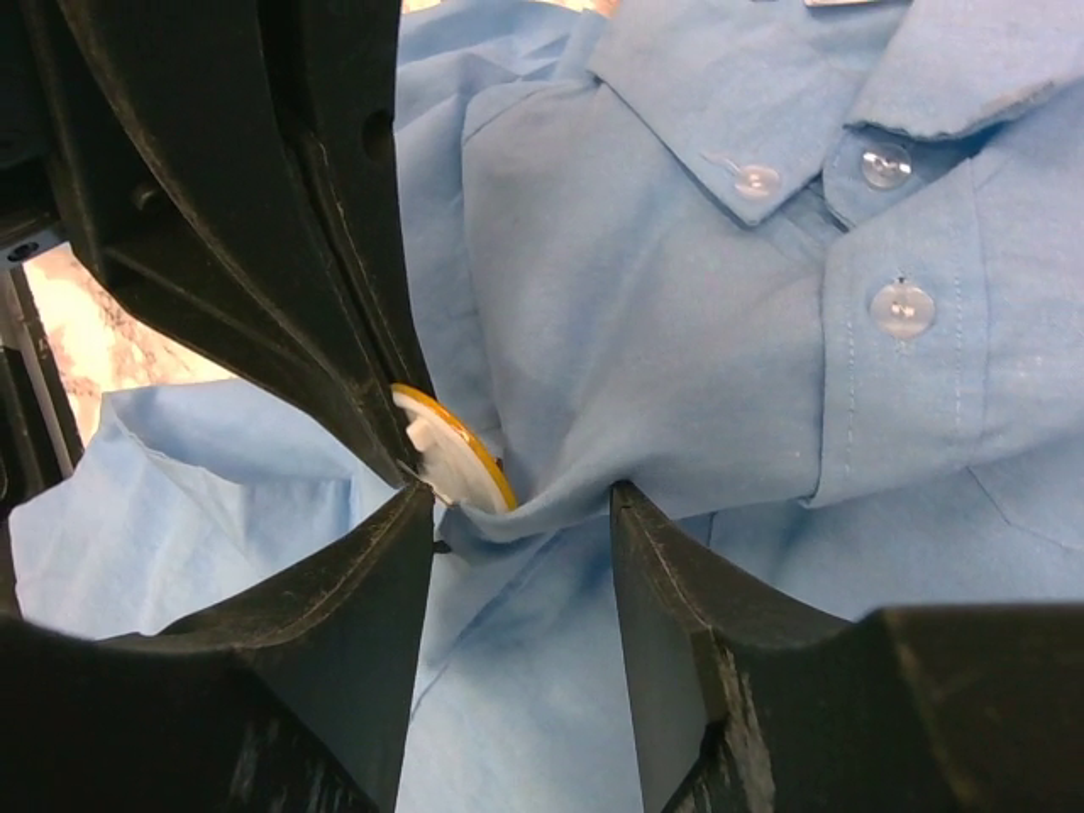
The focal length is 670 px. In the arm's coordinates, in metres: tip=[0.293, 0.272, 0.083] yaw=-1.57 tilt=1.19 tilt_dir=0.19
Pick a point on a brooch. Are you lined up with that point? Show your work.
Brooch: pixel (454, 461)
Going straight down, the gripper lands at: (519, 497)
Gap right in the picture ≈ -0.007 m
Gap up in the picture ≈ 0.006 m
Picture right, in the arm's axes = (cos(yaw), sin(yaw)) = (cos(-1.57), sin(-1.57)) = (0.001, -1.000)
Picture up, in the arm's axes = (-sin(yaw), cos(yaw)) = (1.000, 0.001)
Move = gap right × picture right + gap up × picture up = -0.007 × (0.001, -1.000) + 0.006 × (1.000, 0.001) = (0.006, 0.007) m
Goal = tip + move = (0.293, 0.272) + (0.006, 0.007) = (0.299, 0.279) m
Length of the move = √(0.006² + 0.007²) = 0.009 m
Lined up (within 0.02 m)? 0.009 < 0.02, so yes
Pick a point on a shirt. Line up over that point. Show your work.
Shirt: pixel (729, 339)
Going straight down, the gripper lands at: (519, 497)
Gap right in the picture ≈ 0.047 m
Gap up in the picture ≈ 0.034 m
Picture right, in the arm's axes = (cos(yaw), sin(yaw)) = (cos(-1.57), sin(-1.57)) = (0.001, -1.000)
Picture up, in the arm's axes = (-sin(yaw), cos(yaw)) = (1.000, 0.001)
Move = gap right × picture right + gap up × picture up = 0.047 × (0.001, -1.000) + 0.034 × (1.000, 0.001) = (0.034, -0.047) m
Goal = tip + move = (0.293, 0.272) + (0.034, -0.047) = (0.327, 0.225) m
Length of the move = √(0.034² + (-0.047)²) = 0.058 m
Lined up before the move (within 0.02 m)? 0.058 ≥ 0.02, so no
